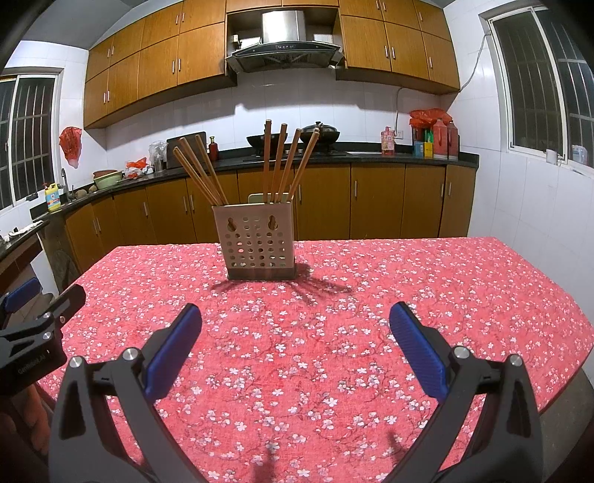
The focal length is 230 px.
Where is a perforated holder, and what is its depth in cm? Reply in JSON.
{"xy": [254, 232], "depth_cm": 37.2}
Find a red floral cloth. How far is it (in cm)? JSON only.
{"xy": [293, 384], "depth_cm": 21.4}
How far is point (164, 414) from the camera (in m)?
0.162
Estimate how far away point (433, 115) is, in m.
1.570
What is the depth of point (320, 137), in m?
1.537
